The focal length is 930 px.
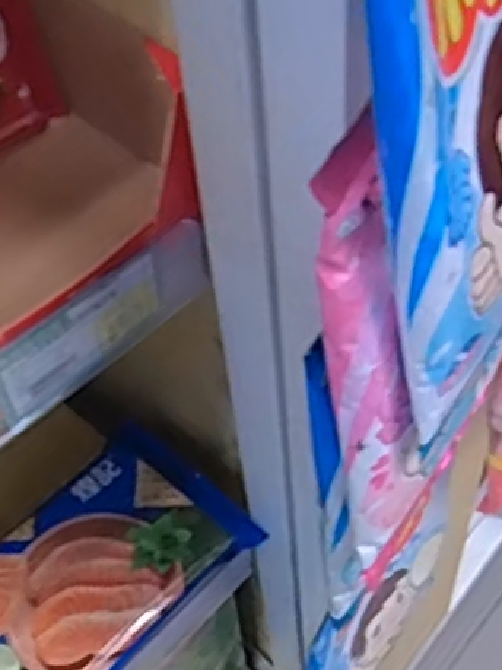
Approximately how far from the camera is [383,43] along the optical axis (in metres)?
0.179

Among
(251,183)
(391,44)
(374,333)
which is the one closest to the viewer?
(391,44)

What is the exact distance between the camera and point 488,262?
254 millimetres

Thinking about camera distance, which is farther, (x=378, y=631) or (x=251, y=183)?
(x=378, y=631)

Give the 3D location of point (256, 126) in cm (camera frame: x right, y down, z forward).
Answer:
(0.2, -6.5, 28.8)

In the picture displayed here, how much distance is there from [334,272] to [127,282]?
122 mm

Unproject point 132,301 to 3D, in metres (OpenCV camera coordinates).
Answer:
(-0.043, -0.013, 0.347)

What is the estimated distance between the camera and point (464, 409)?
1.148ft

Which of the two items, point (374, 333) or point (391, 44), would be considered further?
point (374, 333)

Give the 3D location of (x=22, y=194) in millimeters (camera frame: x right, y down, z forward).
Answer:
(-90, -56, 382)

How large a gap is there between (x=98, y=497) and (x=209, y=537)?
68 millimetres

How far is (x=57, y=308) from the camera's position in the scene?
31.8 cm

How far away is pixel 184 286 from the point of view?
0.376m

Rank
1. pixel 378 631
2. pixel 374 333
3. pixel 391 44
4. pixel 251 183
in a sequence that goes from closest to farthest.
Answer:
pixel 391 44 → pixel 374 333 → pixel 251 183 → pixel 378 631

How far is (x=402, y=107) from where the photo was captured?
0.191m

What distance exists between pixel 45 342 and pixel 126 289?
34mm

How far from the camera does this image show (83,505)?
0.534 meters

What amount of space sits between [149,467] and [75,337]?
227 mm

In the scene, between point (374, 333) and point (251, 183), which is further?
point (251, 183)

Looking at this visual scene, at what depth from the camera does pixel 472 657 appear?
1.056 metres

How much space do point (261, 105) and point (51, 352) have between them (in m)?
0.114

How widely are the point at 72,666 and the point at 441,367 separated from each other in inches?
11.89

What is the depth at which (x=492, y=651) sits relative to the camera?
1.057 m
